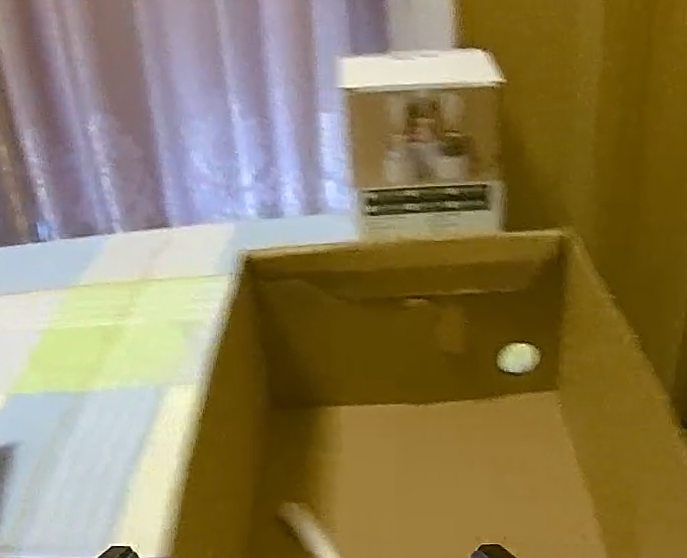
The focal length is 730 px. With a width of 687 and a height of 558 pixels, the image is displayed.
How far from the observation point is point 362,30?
1.46 m

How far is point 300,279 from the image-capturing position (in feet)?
1.52

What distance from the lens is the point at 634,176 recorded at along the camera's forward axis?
30.41 inches

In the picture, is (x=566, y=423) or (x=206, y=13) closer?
(x=566, y=423)

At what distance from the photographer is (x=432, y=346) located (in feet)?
1.60

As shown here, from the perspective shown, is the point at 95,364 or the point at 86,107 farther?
the point at 86,107

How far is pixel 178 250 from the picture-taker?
0.74m

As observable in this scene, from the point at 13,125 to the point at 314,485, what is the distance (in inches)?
52.38

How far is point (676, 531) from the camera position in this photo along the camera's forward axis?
0.29 metres

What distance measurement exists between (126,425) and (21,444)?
0.269 ft

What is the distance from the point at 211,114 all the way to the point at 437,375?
1193 millimetres

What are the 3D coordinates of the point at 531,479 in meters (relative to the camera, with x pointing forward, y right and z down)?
(0.443, 0.118, 0.122)

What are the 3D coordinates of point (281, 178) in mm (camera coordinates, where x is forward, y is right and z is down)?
(1634, -134, -221)

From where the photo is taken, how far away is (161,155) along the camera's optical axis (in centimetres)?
161.0

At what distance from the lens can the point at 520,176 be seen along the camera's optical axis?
30.28 inches

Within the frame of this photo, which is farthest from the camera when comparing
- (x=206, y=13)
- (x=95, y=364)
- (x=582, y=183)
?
(x=206, y=13)

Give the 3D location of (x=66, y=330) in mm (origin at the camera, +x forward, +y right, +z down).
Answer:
(632, -245, 42)

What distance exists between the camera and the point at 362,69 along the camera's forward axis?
0.61m

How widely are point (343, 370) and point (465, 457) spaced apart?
99mm

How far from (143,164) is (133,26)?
315mm

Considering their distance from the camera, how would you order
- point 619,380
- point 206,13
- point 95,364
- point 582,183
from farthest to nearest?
point 206,13, point 582,183, point 95,364, point 619,380

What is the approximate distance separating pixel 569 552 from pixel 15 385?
43.8cm

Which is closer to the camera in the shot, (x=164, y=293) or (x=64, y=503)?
(x=64, y=503)
